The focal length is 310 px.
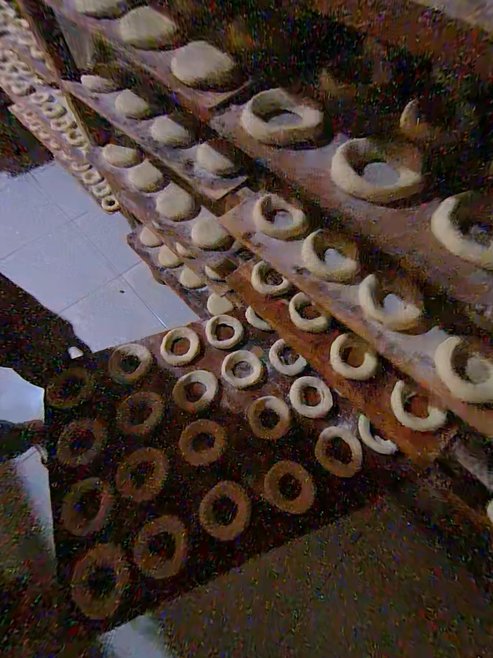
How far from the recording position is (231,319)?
65.6cm

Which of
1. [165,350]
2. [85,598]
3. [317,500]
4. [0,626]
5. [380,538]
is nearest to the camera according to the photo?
[0,626]

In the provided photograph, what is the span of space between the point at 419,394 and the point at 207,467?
0.361 meters

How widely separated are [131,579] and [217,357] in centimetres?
36.2

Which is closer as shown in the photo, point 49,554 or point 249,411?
point 49,554

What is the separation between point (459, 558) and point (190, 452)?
40.7 centimetres

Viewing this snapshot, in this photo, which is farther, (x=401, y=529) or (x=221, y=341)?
(x=221, y=341)

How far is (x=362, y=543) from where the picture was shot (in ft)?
1.432

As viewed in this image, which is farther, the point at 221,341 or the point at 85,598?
the point at 221,341

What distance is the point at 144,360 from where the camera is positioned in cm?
60.2

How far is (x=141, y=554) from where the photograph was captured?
42.3cm

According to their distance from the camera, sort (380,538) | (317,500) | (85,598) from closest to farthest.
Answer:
(85,598) < (380,538) < (317,500)

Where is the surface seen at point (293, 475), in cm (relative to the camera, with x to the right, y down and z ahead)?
(7.8, 24.6, 51.5)

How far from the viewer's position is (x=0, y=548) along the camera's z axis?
390 mm

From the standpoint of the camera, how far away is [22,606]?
0.351m

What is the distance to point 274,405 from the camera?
574 millimetres

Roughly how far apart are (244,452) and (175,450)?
121 millimetres

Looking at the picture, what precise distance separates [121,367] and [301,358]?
35.1cm

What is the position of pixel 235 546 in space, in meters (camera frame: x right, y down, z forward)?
(-0.016, 0.314, 0.442)

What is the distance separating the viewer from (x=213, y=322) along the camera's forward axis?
2.135 ft

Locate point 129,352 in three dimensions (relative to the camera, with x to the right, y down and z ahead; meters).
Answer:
(-0.230, 0.045, 0.601)

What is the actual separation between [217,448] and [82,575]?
24.3 cm

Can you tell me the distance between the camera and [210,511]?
47.8 centimetres
